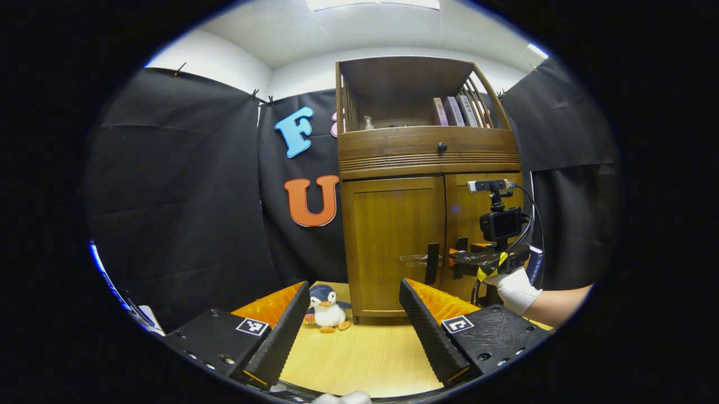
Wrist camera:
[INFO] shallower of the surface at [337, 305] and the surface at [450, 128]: the surface at [450, 128]
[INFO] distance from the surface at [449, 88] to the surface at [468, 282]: 0.909 metres
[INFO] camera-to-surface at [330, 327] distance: 0.508 metres
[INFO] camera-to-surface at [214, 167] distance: 0.610 metres
